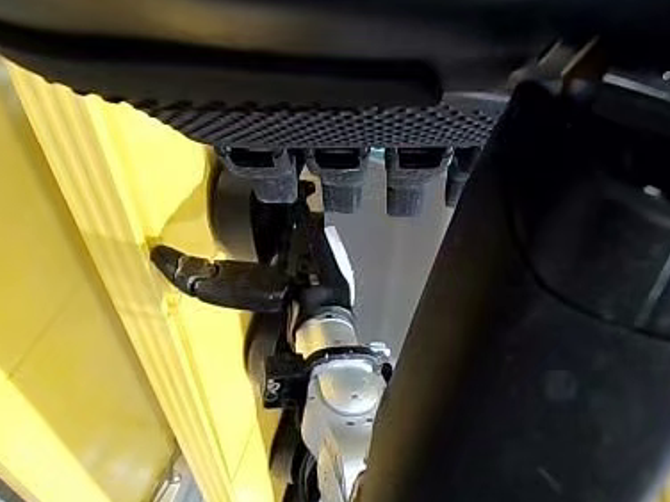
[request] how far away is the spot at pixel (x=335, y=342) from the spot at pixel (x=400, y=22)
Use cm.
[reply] 31.4
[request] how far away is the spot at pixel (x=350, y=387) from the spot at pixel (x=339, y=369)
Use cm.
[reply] 1.4
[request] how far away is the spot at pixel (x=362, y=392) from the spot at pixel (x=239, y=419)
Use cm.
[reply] 38.5
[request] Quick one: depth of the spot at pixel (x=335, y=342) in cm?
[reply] 35.3
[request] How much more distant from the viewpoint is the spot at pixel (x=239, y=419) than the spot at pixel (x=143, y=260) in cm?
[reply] 24.6
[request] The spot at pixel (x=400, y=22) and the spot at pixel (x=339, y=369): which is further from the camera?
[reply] spot at pixel (x=339, y=369)
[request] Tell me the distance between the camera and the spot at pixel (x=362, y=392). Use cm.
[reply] 32.4
